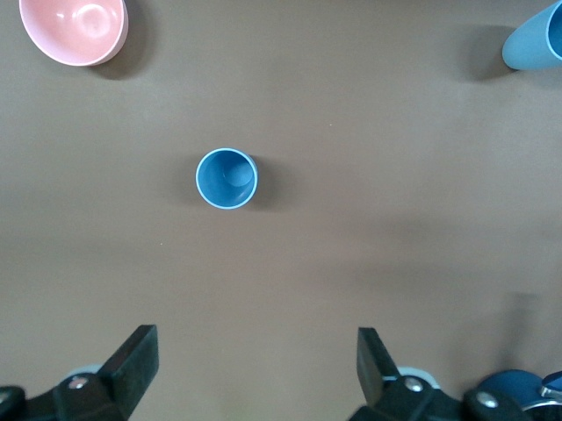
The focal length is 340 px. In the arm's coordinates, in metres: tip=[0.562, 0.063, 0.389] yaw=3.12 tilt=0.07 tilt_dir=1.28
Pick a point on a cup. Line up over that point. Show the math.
Cup: pixel (226, 171)
Going straight down, the gripper lands at: (278, 204)
Gap right in the picture ≈ -0.080 m
Gap up in the picture ≈ 0.055 m
Picture right, in the arm's axes = (cos(yaw), sin(yaw)) = (cos(3.12), sin(3.12)) = (-1.000, 0.022)
Picture up, in the arm's axes = (-sin(yaw), cos(yaw)) = (-0.022, -1.000)
Move = gap right × picture right + gap up × picture up = -0.080 × (-1.000, 0.022) + 0.055 × (-0.022, -1.000) = (0.079, -0.057) m
New position = tip + move = (0.562, 0.063) + (0.079, -0.057) = (0.641, 0.006) m
Distance to move = √(0.079² + (-0.057)²) = 0.097 m
Lined up already (within 0.02 m)? 0.097 ≥ 0.02, so no
